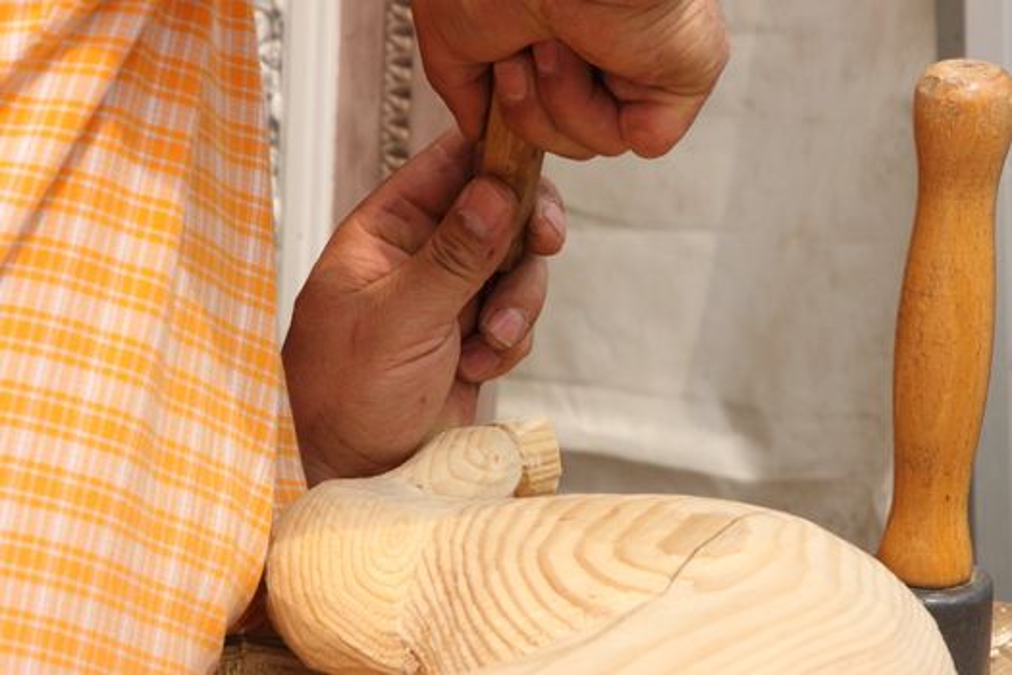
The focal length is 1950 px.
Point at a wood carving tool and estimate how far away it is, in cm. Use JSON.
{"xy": [511, 172], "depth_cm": 88.5}
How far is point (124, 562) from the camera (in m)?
0.76
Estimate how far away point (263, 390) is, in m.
0.82
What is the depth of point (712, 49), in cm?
77.8
